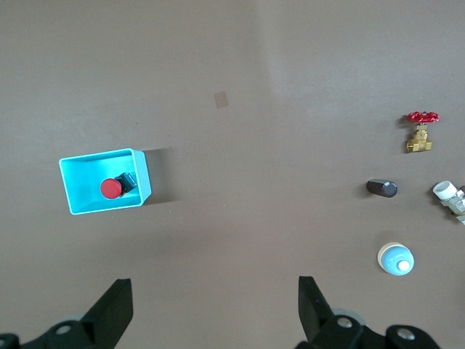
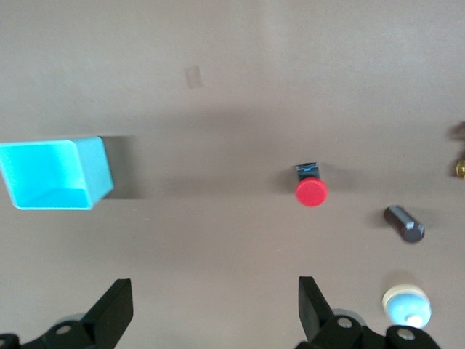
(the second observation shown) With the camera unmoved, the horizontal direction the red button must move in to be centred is left.
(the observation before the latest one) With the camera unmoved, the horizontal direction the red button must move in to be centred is right.
